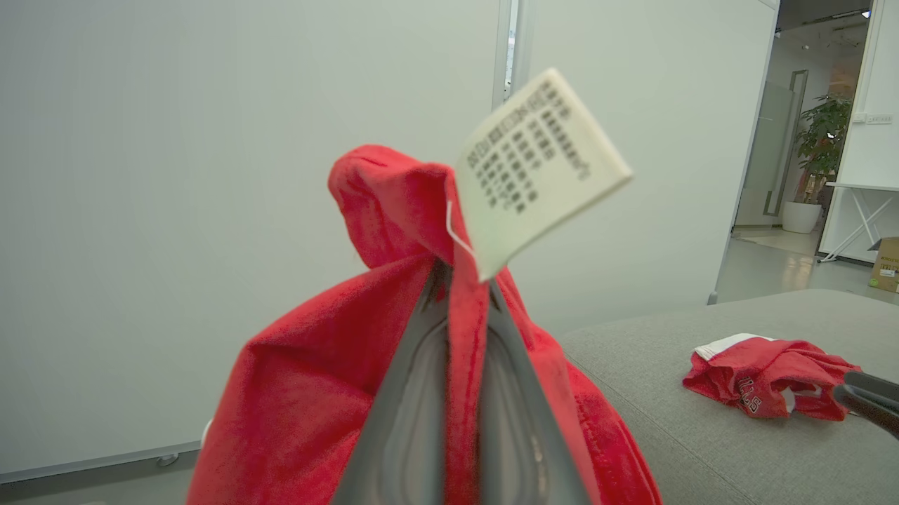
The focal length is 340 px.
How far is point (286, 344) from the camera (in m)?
0.086
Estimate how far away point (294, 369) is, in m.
0.088
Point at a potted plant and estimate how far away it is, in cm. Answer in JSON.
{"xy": [826, 137], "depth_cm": 322.5}
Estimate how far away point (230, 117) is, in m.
0.559
